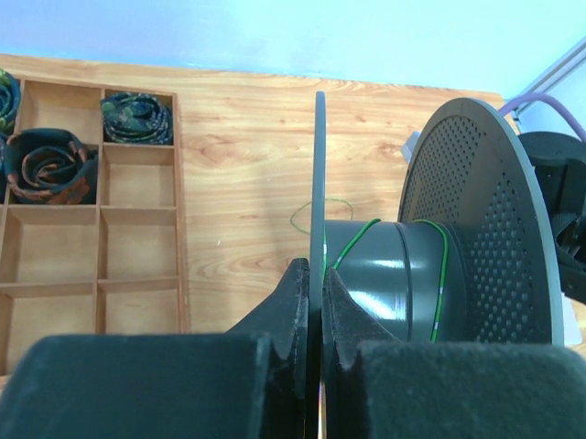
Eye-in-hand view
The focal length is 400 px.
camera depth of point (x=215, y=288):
50 centimeters.
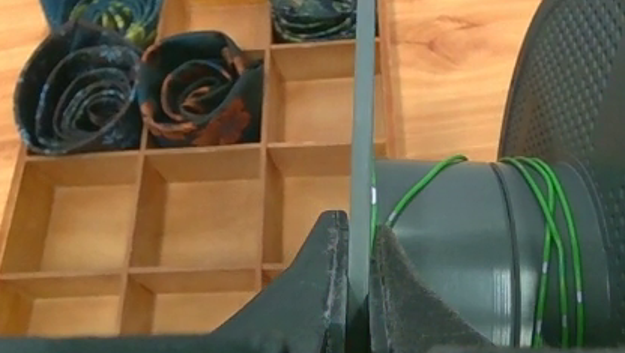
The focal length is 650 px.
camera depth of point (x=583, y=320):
15 centimeters.
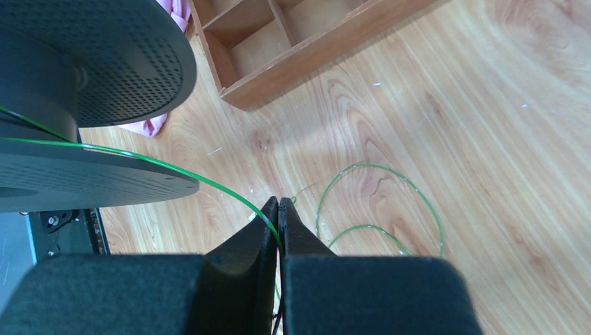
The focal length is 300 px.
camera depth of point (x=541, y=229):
24 centimeters.
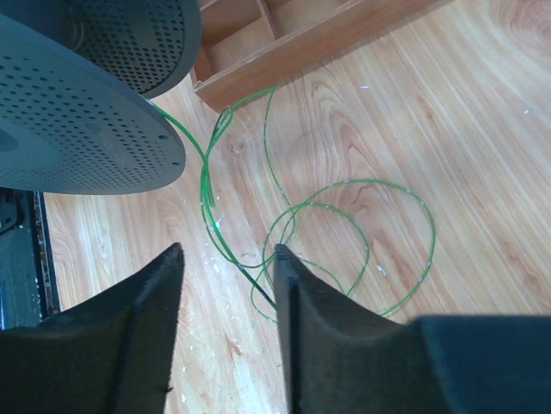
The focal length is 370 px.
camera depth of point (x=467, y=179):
30 centimeters.
